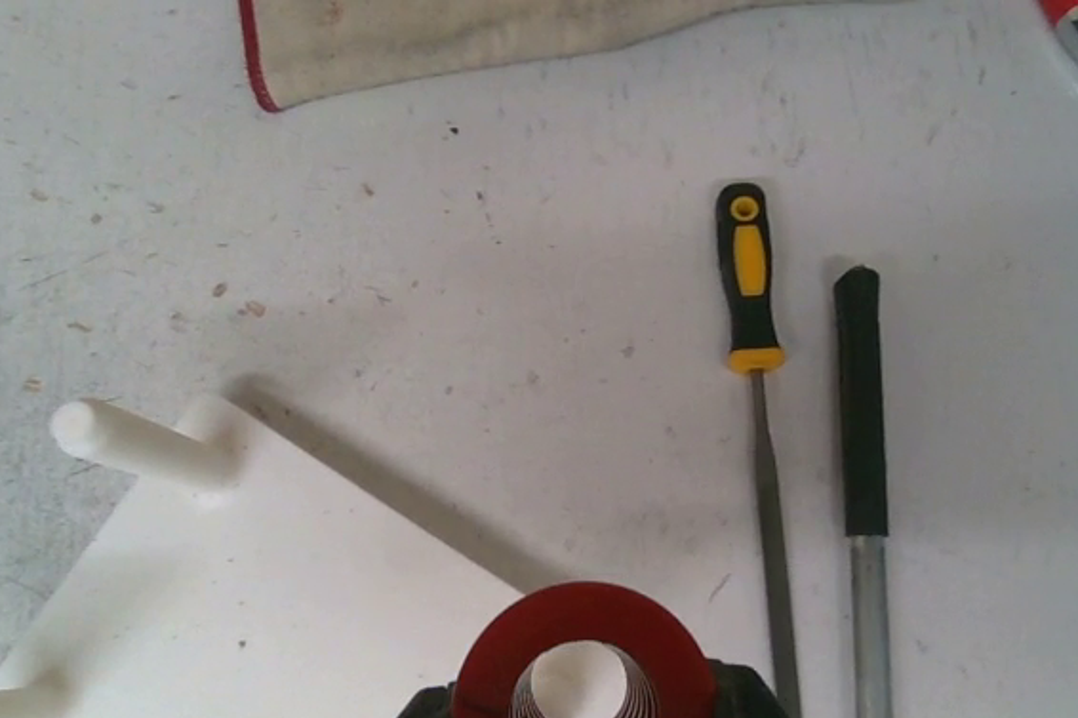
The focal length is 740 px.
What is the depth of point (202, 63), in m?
0.265
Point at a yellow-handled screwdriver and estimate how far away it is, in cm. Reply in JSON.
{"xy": [743, 227], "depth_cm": 22.9}
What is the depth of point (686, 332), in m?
0.237
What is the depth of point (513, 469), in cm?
23.0
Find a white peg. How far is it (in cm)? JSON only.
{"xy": [99, 433], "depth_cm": 16.4}
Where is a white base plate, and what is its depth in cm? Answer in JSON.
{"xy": [239, 637], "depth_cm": 21.2}
